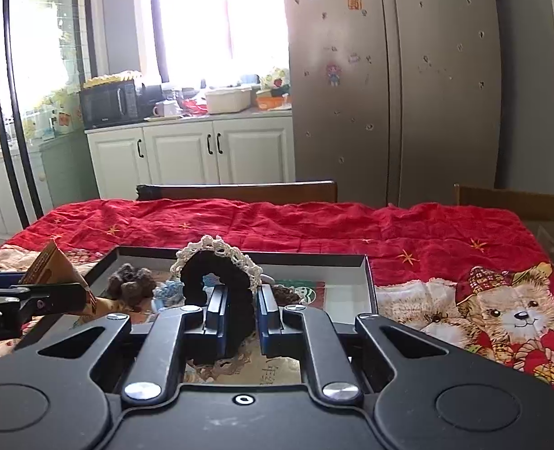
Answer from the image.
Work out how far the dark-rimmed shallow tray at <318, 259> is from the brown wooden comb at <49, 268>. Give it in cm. ~27.8 centimeters
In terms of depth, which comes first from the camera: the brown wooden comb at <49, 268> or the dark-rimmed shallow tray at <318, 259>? The brown wooden comb
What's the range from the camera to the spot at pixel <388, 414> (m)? ~0.050 meters
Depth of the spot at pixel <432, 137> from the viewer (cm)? ~124.7 centimeters
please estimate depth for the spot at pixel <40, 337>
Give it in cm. ~26.7 centimeters
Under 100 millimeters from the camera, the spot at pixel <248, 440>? Yes
